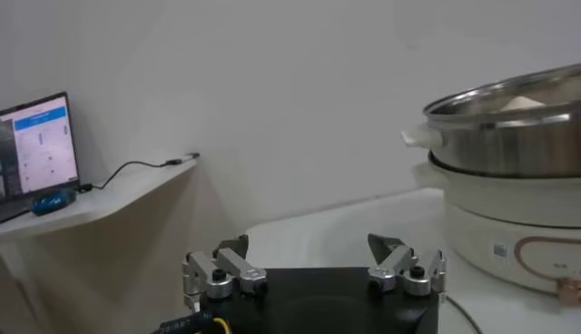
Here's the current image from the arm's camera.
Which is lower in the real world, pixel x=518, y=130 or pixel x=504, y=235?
Pixel x=504, y=235
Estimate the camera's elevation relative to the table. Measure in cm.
29 cm
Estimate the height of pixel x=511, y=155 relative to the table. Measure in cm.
17 cm
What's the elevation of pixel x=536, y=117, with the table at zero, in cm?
21 cm
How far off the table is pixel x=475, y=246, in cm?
4 cm
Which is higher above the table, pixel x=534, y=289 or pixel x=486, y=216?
Pixel x=486, y=216
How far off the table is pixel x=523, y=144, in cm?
18 cm
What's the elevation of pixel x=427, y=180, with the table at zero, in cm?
12 cm
